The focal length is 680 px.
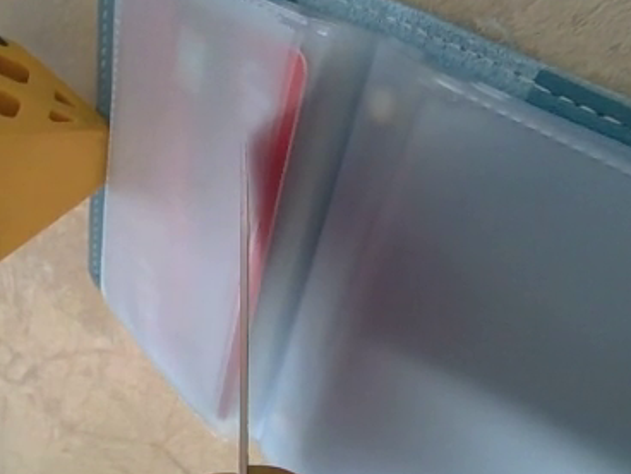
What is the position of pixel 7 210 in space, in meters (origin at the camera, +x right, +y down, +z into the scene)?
(-0.066, -0.006, 0.138)

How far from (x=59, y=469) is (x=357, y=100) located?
0.724ft

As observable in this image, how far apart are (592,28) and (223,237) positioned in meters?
0.073

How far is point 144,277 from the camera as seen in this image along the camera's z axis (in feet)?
0.521

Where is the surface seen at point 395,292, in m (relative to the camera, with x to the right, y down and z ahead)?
(0.013, 0.010, 0.117)

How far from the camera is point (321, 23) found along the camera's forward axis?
0.107 m

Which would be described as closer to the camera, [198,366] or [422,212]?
[422,212]

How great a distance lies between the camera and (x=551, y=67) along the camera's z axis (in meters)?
0.094

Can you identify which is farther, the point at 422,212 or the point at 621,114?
the point at 422,212

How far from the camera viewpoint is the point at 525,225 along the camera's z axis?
9.9 cm

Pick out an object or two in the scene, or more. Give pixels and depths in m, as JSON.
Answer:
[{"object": "frosted sleeves", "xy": [180, 212], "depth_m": 0.141}]

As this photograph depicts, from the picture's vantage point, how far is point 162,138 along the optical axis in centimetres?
13.9

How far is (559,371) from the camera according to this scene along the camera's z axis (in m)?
0.101

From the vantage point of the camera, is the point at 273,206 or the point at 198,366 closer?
the point at 273,206

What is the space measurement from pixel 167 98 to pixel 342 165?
0.137 feet

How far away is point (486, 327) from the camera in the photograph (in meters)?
0.107

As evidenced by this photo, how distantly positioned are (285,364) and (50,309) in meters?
0.122

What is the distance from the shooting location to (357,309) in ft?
0.407
